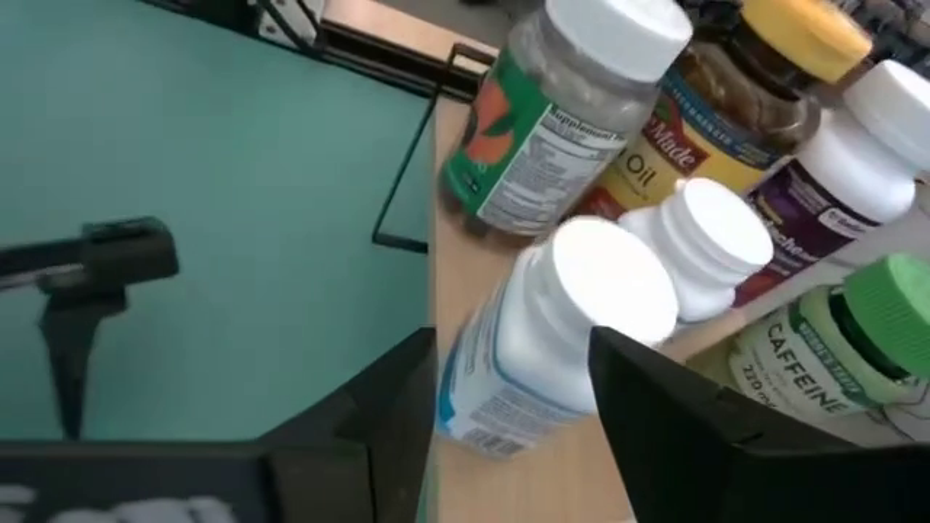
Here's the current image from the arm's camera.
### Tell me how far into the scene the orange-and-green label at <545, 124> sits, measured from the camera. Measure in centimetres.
16.8 centimetres

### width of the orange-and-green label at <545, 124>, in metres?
0.054 metres

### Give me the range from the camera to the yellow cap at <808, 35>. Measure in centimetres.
16.5 centimetres

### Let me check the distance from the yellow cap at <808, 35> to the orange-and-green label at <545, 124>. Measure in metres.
0.098 metres

